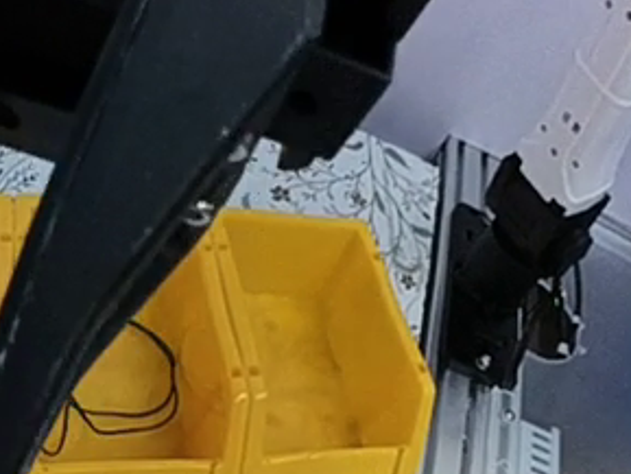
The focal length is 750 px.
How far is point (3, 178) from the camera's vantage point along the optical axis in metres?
0.518

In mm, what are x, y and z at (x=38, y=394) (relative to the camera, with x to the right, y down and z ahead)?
(-29, 17, 74)

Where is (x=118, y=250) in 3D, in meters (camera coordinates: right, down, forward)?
(-0.021, 0.001, 0.077)

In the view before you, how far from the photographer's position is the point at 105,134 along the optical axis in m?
0.078

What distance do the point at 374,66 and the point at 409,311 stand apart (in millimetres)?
485

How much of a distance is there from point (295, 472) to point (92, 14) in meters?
0.348

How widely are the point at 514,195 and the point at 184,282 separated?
252mm

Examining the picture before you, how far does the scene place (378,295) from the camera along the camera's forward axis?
19.15 inches

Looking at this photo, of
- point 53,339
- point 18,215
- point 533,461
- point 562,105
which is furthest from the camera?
point 533,461

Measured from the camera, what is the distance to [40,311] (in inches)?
2.93

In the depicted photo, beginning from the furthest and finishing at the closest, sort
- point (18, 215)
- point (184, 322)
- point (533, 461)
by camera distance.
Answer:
point (533, 461) > point (184, 322) > point (18, 215)

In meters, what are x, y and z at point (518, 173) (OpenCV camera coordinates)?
(0.150, -0.046, 0.535)

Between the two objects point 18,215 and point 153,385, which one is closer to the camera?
point 18,215

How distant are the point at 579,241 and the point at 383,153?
0.814 feet

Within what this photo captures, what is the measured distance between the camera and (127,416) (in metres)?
0.426

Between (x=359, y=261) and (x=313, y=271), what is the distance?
1.53 inches

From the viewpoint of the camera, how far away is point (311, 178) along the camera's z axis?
2.162 feet

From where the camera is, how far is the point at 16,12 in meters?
0.106

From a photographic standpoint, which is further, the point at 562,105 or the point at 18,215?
the point at 562,105

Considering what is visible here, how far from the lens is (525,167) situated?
1.732 feet

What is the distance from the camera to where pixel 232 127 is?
0.082 meters

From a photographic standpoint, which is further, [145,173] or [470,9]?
[470,9]

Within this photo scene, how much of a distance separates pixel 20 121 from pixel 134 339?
14.19 inches
